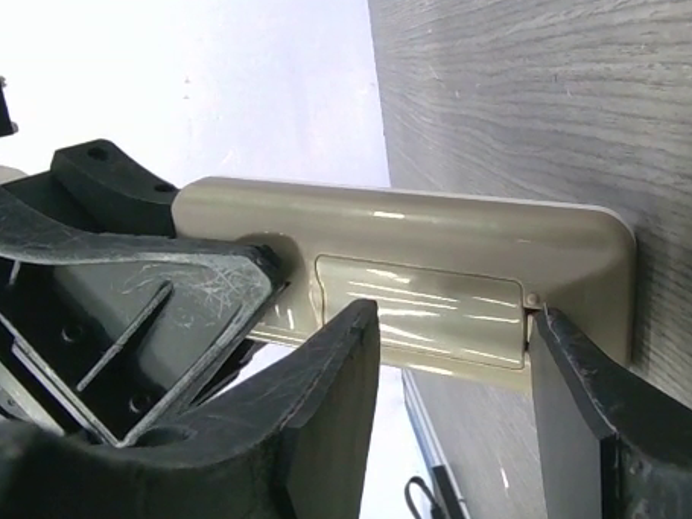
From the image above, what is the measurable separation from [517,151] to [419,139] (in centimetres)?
20.2

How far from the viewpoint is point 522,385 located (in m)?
0.15

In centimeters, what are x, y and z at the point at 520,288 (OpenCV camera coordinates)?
(3.9, 0.7, 14.4)

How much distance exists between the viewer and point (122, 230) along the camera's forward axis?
0.810ft

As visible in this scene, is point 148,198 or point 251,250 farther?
point 148,198

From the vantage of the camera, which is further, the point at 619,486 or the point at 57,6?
the point at 57,6

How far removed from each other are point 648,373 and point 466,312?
0.150 feet

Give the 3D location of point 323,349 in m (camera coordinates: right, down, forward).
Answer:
(-0.003, 0.015, 0.115)

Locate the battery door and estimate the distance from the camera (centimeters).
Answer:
(419, 292), 15.8 centimeters

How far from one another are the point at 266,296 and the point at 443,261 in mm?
50

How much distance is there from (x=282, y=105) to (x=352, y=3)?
0.12 meters

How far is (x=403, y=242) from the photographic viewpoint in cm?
15.7

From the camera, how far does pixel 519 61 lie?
8.00 inches

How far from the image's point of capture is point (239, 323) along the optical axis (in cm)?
18.4

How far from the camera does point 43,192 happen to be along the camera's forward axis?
0.822ft

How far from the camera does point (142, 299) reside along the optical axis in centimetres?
20.1

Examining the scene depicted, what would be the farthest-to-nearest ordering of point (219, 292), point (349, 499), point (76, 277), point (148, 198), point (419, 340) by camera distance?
point (148, 198) > point (76, 277) > point (219, 292) > point (419, 340) > point (349, 499)

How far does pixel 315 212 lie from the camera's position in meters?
0.17
